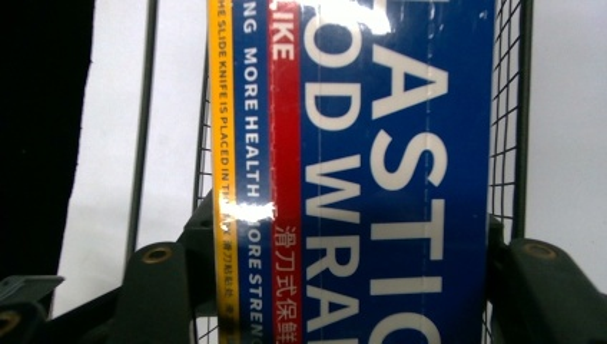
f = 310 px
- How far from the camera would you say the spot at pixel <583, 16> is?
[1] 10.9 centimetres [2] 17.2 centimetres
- [2]
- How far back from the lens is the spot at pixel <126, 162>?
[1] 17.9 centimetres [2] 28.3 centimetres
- [2]
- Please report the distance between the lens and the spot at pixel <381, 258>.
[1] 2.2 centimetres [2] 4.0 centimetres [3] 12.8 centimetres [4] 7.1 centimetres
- [4]
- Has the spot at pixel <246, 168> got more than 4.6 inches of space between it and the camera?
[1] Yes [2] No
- [2]
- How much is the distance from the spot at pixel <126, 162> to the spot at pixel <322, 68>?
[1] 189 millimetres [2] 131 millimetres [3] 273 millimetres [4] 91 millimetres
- [3]
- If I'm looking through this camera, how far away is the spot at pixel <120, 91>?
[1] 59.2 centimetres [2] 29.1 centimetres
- [2]
